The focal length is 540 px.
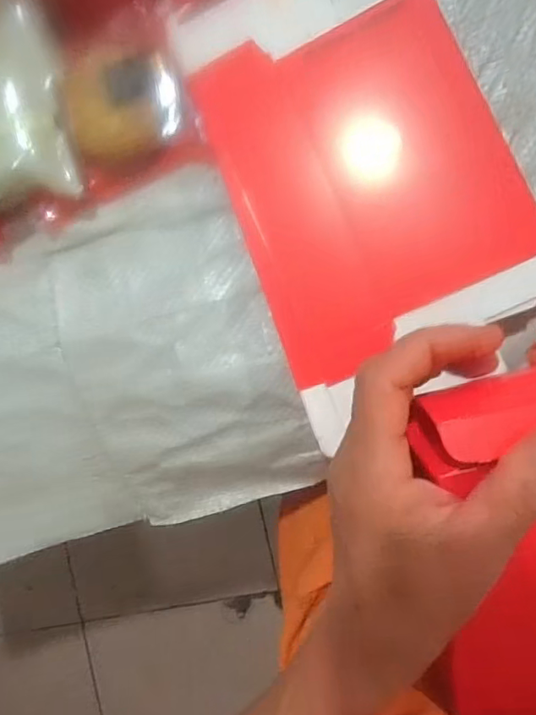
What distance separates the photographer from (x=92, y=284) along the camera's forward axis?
0.36 m

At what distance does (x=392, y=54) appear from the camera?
0.31 m

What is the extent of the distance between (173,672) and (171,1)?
3.873ft

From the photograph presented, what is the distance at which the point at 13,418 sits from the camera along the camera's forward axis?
376mm

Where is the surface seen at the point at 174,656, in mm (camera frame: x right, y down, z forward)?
(-192, 615, 1118)

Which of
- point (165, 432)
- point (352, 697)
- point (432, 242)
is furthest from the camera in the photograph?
point (165, 432)

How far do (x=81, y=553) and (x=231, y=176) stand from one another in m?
0.96

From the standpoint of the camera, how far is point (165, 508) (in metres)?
0.40

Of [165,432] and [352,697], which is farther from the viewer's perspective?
[165,432]

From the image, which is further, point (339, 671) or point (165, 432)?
point (165, 432)

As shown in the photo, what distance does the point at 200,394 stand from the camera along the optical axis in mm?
347

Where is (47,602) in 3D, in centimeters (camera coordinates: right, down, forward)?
(-44.7, 49.6, 110.2)

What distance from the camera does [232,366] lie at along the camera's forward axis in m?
0.34

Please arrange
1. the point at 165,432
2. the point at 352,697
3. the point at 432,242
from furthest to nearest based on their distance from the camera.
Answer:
1. the point at 165,432
2. the point at 432,242
3. the point at 352,697

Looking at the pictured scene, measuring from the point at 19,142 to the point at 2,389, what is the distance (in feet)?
0.53

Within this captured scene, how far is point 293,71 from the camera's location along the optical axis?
317mm

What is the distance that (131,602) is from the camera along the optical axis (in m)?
1.10

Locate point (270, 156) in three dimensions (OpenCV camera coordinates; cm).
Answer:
(0.2, -11.7, 31.6)

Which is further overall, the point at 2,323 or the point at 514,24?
the point at 2,323

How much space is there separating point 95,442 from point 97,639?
36.76 inches

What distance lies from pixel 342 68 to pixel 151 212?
0.14 meters

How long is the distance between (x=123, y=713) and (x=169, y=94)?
1207 mm

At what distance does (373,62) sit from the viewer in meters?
0.31
